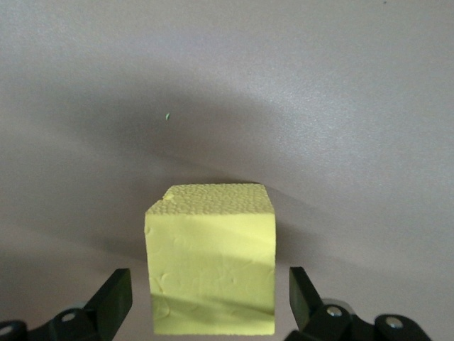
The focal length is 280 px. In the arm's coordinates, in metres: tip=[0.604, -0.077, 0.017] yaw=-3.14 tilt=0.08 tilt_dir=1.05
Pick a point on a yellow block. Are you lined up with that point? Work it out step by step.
Yellow block: pixel (211, 258)
Where the gripper would land: (210, 271)
Error right in the image ≈ 0.005 m
Error up in the image ≈ 0.029 m
Image right, in the arm's axes = (cos(yaw), sin(yaw)) = (cos(-3.14), sin(-3.14)) = (-1.000, -0.002)
Image up, in the arm's axes = (-sin(yaw), cos(yaw)) = (0.002, -1.000)
Move = error right · image right + error up · image up = 0.005 · (-1.000, -0.002) + 0.029 · (0.002, -1.000) = (-0.005, -0.029) m
Target = tip + move = (0.604, -0.077) + (-0.005, -0.029) = (0.599, -0.106) m
Length of the move = √((-0.005)² + (-0.029)²) = 0.029 m
Lined up (within 0.02 m)? 0.029 ≥ 0.02, so no
